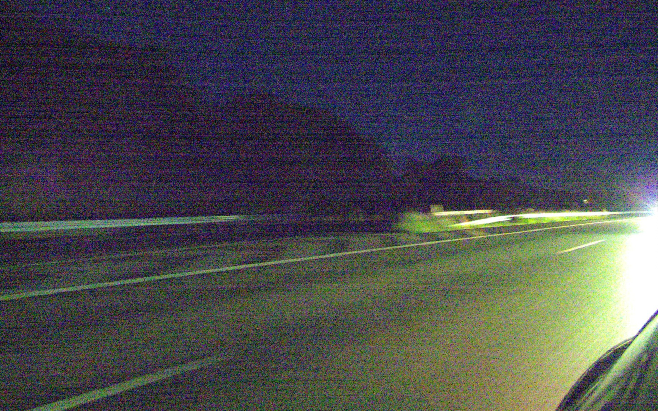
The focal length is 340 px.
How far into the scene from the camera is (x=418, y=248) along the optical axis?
11247 millimetres

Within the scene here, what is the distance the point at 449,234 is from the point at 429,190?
3936cm

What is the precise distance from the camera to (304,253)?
968cm

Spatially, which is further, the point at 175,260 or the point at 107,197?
the point at 107,197

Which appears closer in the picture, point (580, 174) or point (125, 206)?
point (125, 206)

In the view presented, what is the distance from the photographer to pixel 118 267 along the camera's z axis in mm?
7529

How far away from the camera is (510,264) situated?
844 cm

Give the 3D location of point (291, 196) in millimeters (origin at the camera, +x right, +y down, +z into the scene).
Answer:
(-2631, -389, 26918)

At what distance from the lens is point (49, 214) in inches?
618

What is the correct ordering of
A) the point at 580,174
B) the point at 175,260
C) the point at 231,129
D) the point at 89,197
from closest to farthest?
the point at 175,260 → the point at 89,197 → the point at 231,129 → the point at 580,174

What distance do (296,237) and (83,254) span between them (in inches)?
280

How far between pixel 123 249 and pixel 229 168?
12891 millimetres

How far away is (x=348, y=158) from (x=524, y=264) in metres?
26.8

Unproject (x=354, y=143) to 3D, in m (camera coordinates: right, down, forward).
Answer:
(3.21, -6.03, 36.48)

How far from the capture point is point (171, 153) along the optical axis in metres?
17.9

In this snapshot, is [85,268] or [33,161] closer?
[85,268]

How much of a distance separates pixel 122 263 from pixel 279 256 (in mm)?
3697

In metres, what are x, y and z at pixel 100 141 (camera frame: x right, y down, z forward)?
(-9.73, -2.50, 14.80)

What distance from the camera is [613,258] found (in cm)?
949

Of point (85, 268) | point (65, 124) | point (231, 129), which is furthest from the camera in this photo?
point (231, 129)

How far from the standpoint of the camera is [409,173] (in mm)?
54596

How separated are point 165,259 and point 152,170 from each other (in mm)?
11363

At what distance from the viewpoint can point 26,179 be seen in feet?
45.2
